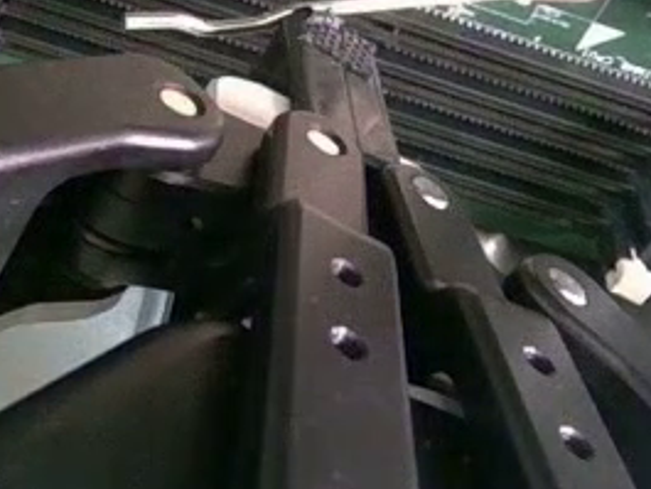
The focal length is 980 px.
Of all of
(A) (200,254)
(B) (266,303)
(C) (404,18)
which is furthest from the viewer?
(C) (404,18)

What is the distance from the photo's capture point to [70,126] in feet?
0.327

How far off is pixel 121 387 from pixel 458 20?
0.393ft

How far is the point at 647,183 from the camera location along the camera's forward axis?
0.649 feet

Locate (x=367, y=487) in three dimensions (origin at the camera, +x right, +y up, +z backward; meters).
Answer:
(0.003, -0.017, -0.073)

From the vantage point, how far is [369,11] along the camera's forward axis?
0.575 feet

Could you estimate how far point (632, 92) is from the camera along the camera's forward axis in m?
0.187

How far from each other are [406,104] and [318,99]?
5.7 centimetres

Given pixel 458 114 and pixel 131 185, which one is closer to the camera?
pixel 131 185

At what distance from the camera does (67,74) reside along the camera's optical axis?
107mm

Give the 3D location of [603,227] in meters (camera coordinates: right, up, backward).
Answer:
(0.057, 0.004, -0.209)

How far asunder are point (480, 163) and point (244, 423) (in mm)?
131

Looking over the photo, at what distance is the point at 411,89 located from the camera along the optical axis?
18.7 cm

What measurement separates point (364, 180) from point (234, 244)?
1.00 inches

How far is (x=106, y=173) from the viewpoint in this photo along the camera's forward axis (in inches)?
4.22

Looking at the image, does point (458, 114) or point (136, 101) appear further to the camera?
point (458, 114)

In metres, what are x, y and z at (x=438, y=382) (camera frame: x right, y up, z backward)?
(0.011, -0.014, -0.104)

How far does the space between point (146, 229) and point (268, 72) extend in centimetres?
4.9

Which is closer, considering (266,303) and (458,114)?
(266,303)

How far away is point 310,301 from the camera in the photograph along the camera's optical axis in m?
0.090

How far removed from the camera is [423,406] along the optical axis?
0.321 feet

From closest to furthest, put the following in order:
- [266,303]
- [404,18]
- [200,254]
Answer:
[266,303], [200,254], [404,18]
